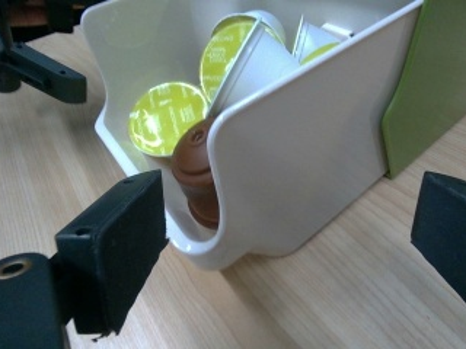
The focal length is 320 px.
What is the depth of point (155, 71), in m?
0.206
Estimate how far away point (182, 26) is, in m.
0.202
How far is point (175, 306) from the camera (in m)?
0.169
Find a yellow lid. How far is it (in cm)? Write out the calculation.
Pixel: (171, 108)
Edges: (137, 147), (192, 85)
Apparent size = sqrt((192 - 137)^2 + (147 - 85)^2) = 83 px
Real size ≈ 5.3 cm
Depth = focal length * real size / apparent size = 320 * 5.3 / 83 = 20.4 cm
